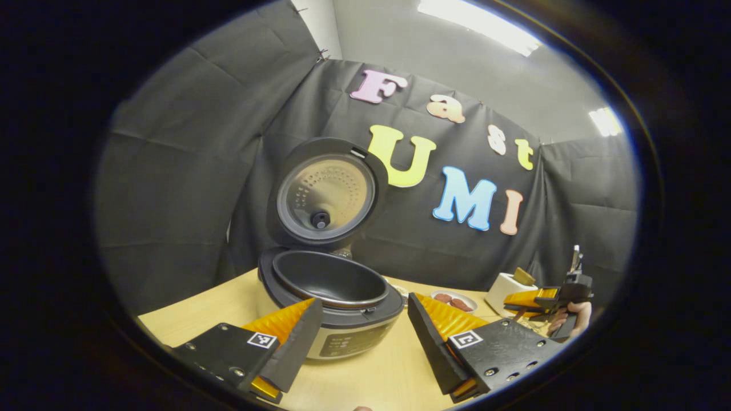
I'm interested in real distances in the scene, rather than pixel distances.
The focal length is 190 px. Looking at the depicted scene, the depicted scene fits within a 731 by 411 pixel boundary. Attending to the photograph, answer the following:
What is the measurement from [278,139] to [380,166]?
2.199ft

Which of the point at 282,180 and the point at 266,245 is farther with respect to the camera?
the point at 266,245

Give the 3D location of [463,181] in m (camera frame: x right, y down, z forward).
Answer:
(0.531, -0.161, 0.882)

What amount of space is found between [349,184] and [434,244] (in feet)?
2.242

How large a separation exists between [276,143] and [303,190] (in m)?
0.623

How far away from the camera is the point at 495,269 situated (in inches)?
35.66

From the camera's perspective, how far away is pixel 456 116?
3.056 feet

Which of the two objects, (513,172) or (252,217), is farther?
(513,172)

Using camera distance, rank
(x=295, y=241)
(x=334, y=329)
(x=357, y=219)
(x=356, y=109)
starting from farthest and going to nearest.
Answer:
(x=356, y=109)
(x=357, y=219)
(x=295, y=241)
(x=334, y=329)

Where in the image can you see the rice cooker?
[334, 308]

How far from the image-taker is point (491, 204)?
90.0 cm

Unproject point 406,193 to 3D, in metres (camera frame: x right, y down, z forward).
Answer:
(0.198, -0.077, 0.862)

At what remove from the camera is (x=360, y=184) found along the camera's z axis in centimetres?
38.5

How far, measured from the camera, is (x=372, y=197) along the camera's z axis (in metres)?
0.409

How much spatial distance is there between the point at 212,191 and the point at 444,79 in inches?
66.49

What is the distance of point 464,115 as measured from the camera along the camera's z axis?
3.012 ft

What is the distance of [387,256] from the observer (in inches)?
33.47

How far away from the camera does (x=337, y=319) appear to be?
0.164m
